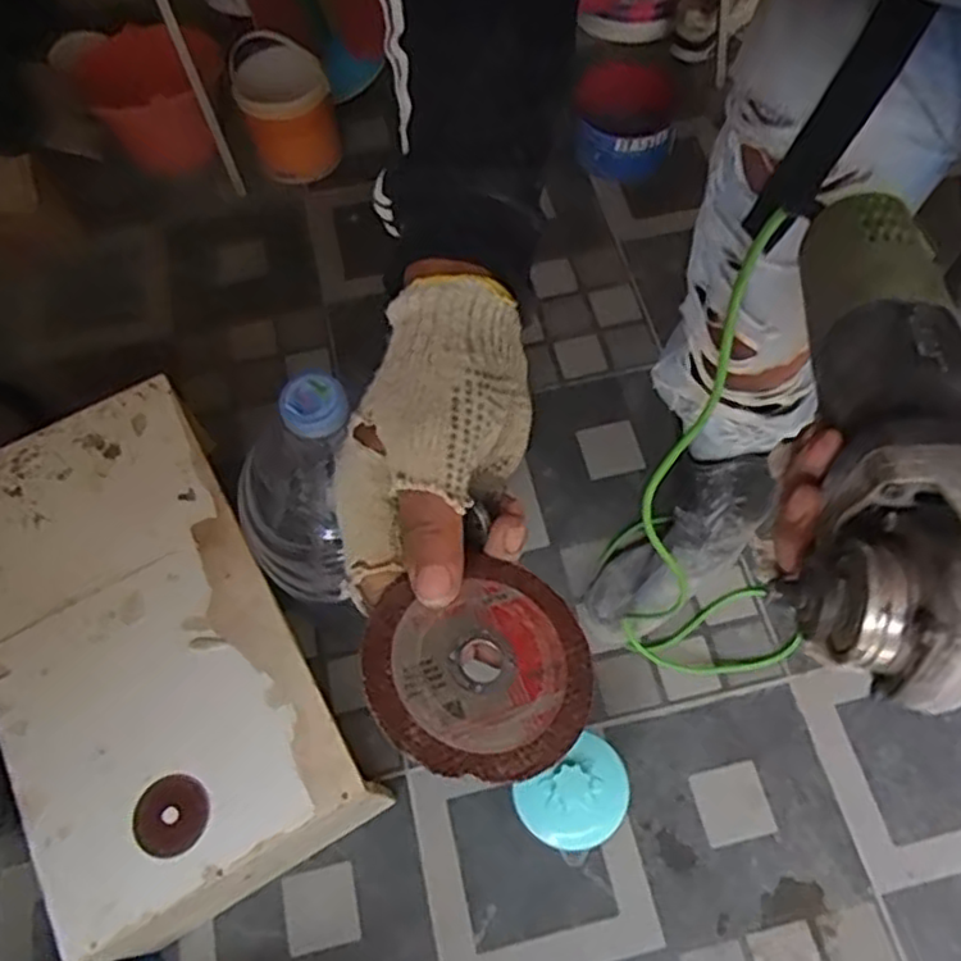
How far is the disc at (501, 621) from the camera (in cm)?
31.2
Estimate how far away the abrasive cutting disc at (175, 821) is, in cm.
82.2
